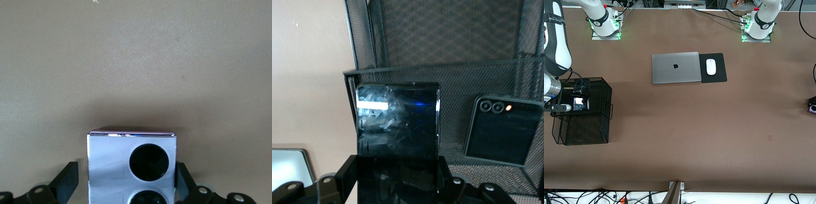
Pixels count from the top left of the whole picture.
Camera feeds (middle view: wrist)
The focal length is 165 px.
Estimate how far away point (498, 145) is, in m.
0.195
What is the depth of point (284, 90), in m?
0.383
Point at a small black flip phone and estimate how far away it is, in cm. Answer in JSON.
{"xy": [503, 133], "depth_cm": 19.0}
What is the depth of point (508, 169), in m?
0.282
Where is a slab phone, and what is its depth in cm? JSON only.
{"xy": [397, 123], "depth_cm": 13.8}
